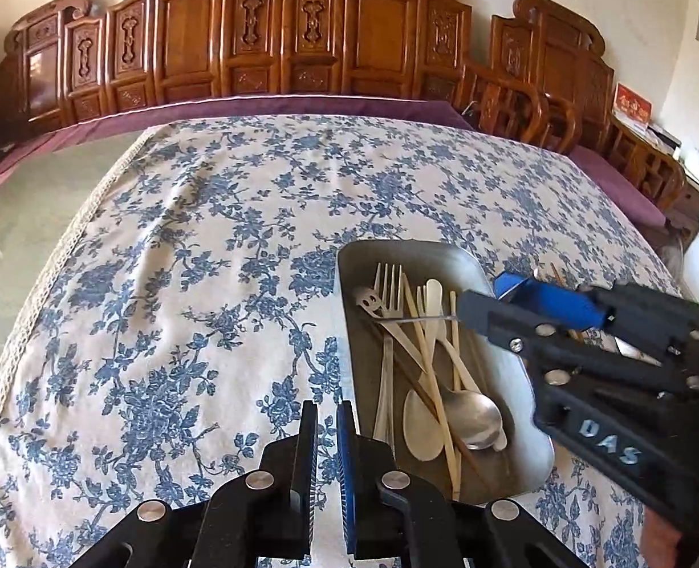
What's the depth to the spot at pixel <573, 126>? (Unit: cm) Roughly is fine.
Roughly 76 centimetres from the viewpoint.

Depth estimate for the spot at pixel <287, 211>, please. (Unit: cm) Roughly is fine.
Looks like 39 centimetres.

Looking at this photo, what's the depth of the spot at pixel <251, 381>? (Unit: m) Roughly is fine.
Approximately 0.24 metres.

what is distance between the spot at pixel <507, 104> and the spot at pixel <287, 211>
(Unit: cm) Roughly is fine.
The distance is about 88 centimetres.

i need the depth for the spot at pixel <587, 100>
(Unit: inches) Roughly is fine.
Somewhere near 47 inches.

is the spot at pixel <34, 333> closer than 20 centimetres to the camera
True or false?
false

